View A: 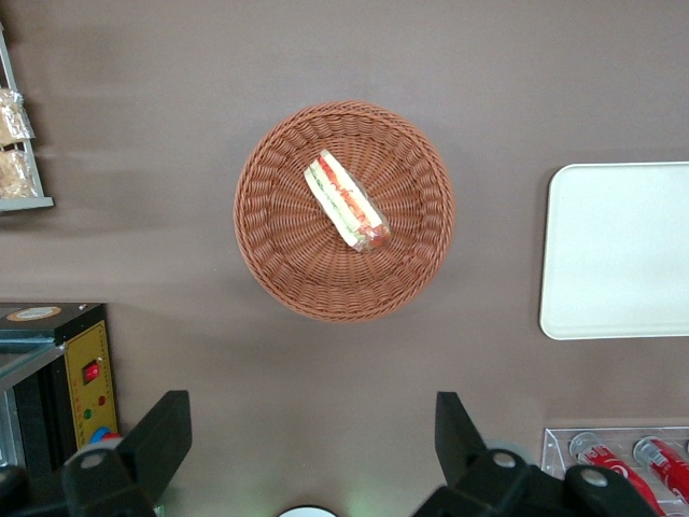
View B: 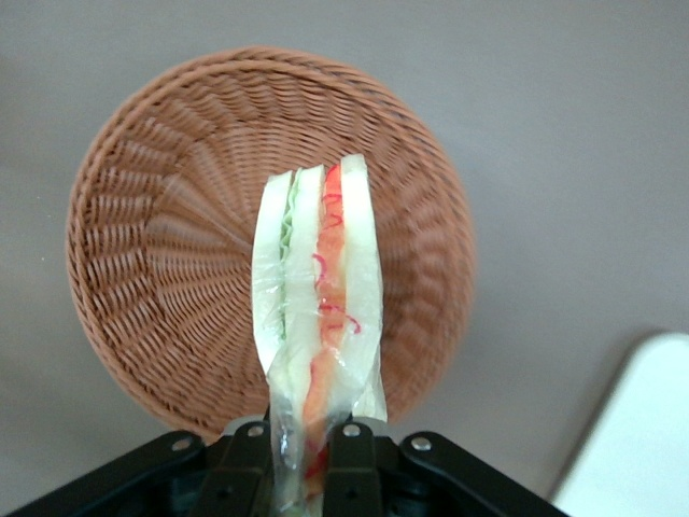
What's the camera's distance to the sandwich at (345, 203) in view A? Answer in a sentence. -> Measured from the camera, the sandwich at (345, 203) in view A is 50.7 centimeters away.
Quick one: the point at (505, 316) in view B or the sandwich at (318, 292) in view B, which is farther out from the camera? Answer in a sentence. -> Looking at the sandwich at (318, 292) in view B and the point at (505, 316) in view B, the one further back is the point at (505, 316) in view B.
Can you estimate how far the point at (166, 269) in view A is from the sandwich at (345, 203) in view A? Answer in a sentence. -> A string stretched from the sandwich at (345, 203) in view A to the point at (166, 269) in view A would measure 30.5 centimeters.
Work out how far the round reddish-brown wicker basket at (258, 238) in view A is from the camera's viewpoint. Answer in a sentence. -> The z-distance from the camera to the round reddish-brown wicker basket at (258, 238) in view A is 58.3 centimeters.
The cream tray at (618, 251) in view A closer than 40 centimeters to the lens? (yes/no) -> No.
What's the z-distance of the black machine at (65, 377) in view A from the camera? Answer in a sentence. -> Looking through the camera, the black machine at (65, 377) in view A is about 52.9 centimeters away.
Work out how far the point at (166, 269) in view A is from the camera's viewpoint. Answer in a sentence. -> Measured from the camera, the point at (166, 269) in view A is 62.5 centimeters away.
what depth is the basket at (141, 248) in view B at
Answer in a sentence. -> Relative to the camera, the basket at (141, 248) in view B sits at a depth of 34.0 centimeters.
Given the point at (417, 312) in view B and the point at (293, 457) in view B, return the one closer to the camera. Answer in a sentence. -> Of the two, the point at (417, 312) in view B and the point at (293, 457) in view B, the one nearest the camera is the point at (293, 457) in view B.
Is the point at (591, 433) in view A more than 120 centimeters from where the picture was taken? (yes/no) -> No.
